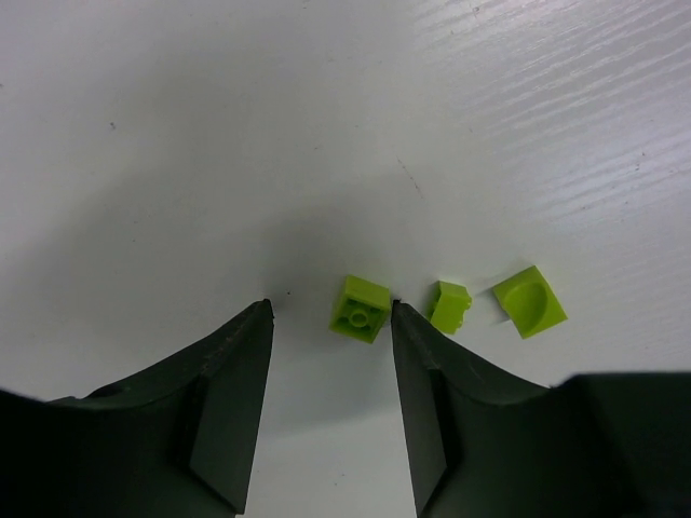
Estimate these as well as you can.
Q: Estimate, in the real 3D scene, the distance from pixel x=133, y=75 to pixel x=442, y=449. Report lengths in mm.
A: 124 millimeters
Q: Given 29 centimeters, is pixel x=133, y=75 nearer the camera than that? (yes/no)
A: yes
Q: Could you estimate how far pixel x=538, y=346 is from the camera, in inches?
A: 6.1 inches
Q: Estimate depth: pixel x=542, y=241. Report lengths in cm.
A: 13.6 centimeters
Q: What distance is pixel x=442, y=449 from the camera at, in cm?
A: 7.1 centimeters
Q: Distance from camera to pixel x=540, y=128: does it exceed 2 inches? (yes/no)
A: yes
